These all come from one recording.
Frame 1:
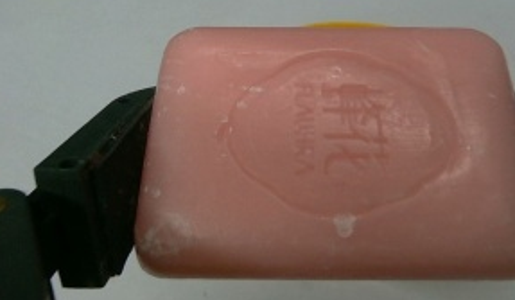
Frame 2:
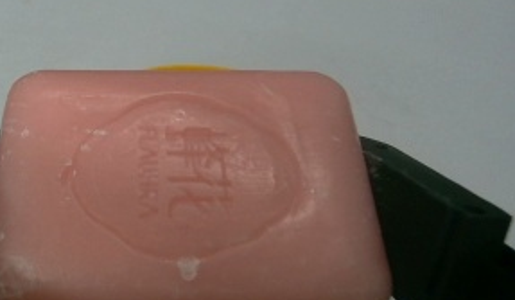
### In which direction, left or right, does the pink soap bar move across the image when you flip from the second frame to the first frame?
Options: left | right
right

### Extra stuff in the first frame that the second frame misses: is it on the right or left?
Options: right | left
left

